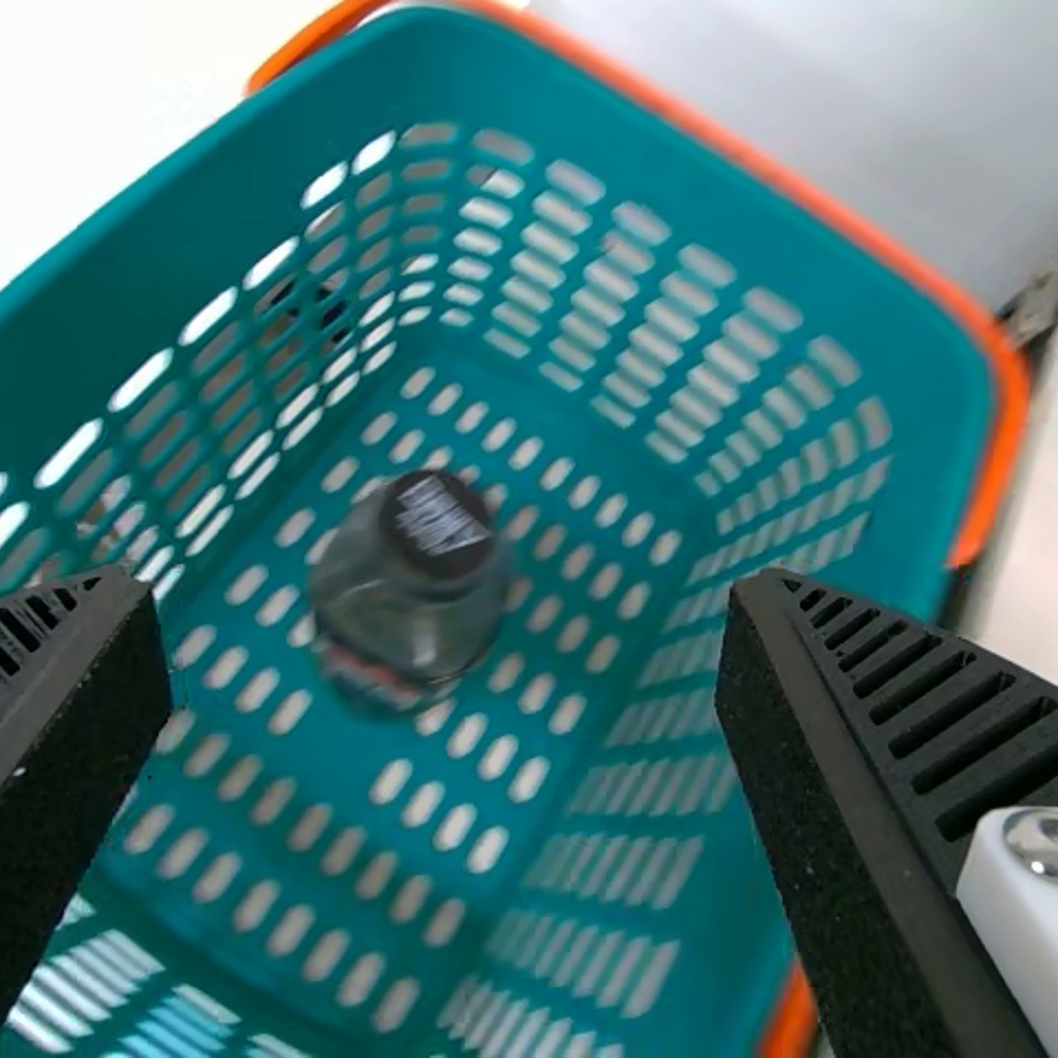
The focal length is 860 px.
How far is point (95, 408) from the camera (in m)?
0.273
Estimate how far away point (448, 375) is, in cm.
48.3
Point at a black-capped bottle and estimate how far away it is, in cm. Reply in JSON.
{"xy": [408, 607], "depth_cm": 27.4}
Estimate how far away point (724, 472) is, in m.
0.442
